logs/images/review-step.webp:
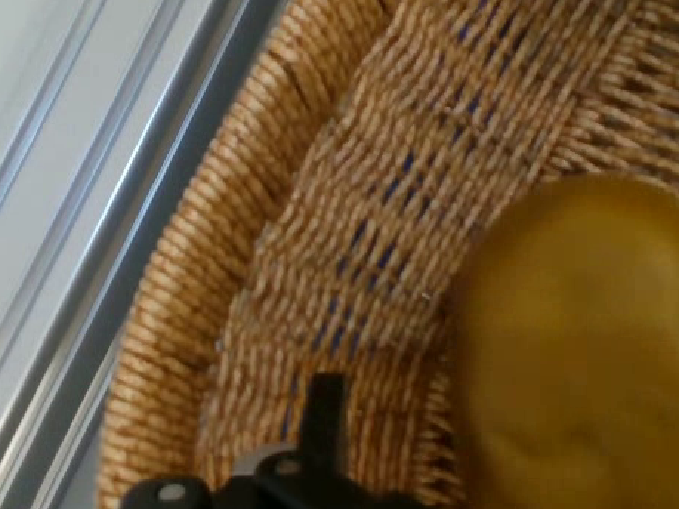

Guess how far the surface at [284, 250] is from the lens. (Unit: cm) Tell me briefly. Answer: About 19.9 centimetres.
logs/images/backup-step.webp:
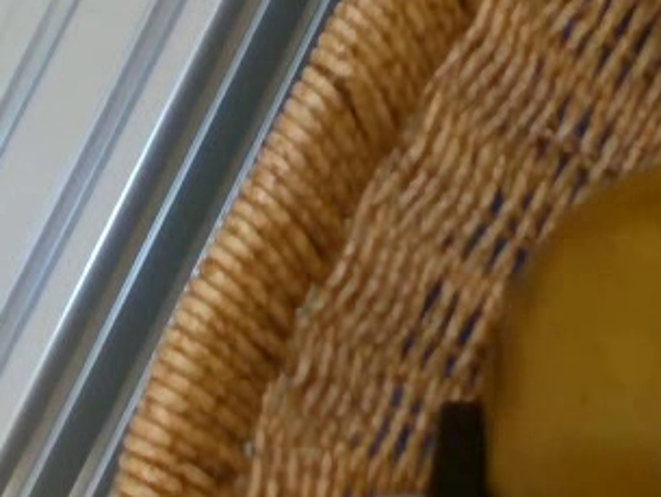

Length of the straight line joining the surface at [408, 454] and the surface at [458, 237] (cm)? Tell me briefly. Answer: 4.0 centimetres
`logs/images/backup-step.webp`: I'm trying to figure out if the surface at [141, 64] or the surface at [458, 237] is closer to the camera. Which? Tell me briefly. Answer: The surface at [458, 237].
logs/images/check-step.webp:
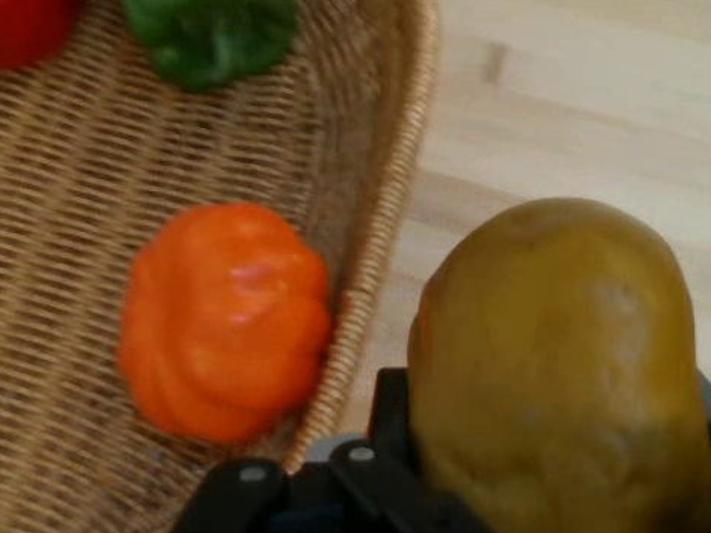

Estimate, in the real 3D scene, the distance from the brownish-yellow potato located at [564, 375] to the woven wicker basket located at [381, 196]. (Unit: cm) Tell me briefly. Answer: Close to 16.7 centimetres.
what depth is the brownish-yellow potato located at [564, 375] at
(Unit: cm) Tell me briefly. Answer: About 14.1 centimetres.
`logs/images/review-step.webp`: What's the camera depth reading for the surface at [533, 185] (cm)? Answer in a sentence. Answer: I'd say 22.4 centimetres.
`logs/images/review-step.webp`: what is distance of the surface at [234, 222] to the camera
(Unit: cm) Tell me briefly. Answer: 18.3 centimetres, roughly.
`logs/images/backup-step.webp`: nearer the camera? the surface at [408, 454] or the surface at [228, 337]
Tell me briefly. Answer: Should be the surface at [228, 337].
